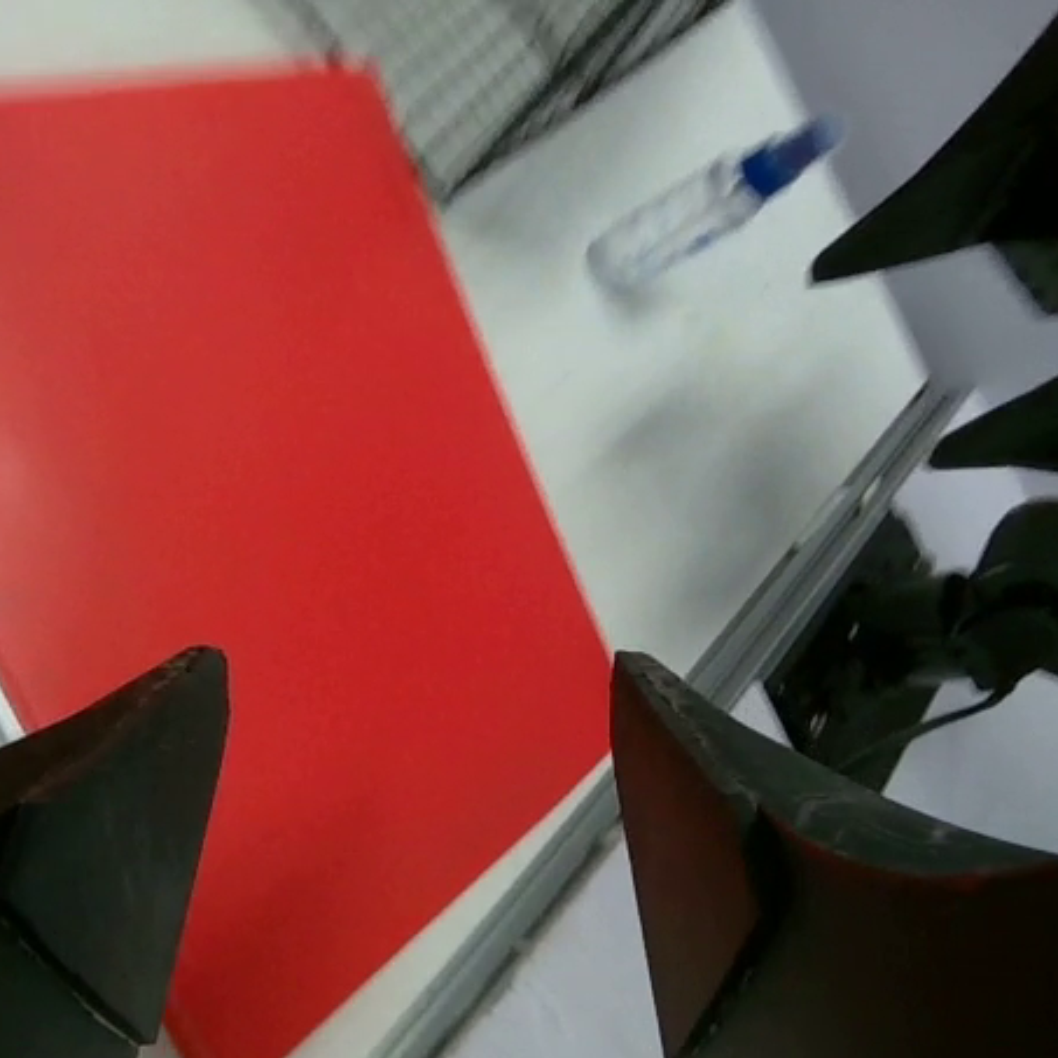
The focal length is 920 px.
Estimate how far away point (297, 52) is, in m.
0.381
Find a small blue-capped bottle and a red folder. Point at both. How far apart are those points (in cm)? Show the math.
Small blue-capped bottle: at (722, 197), depth ≈ 40.7 cm
Red folder: at (145, 328), depth ≈ 31.2 cm
Difference across the image ≈ 24.1 cm
Depth difference = 40.7 - 31.2 = 9.5 cm
Straight-line distance = sqrt(difference across the image^2 + depth difference^2) = sqrt(24.1^2 + 9.5^2) = 25.9 cm
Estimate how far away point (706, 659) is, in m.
0.469
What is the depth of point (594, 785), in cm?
40.9
